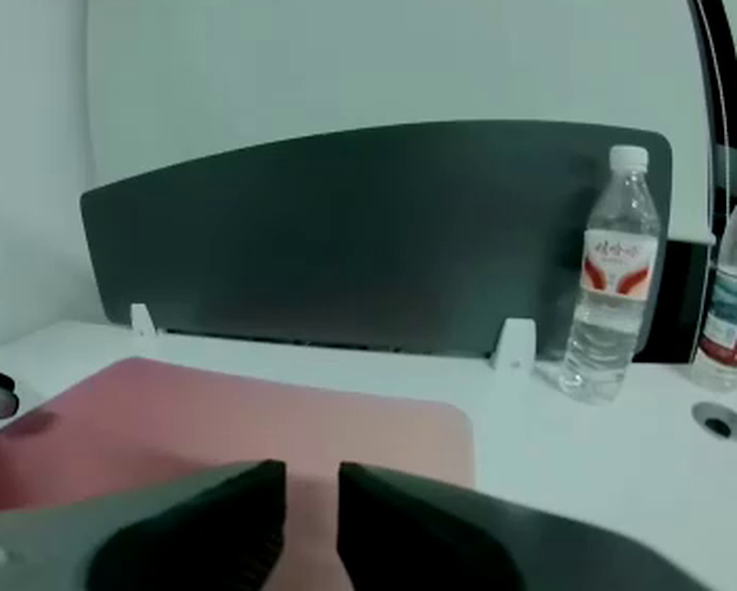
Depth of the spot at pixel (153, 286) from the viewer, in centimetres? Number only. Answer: 40.7
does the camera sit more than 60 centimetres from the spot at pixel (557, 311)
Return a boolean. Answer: False
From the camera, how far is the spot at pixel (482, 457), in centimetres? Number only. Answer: 22.4
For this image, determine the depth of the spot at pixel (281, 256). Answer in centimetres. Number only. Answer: 35.6
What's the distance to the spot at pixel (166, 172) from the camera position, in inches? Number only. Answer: 13.6
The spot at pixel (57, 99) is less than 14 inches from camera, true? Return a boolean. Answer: False
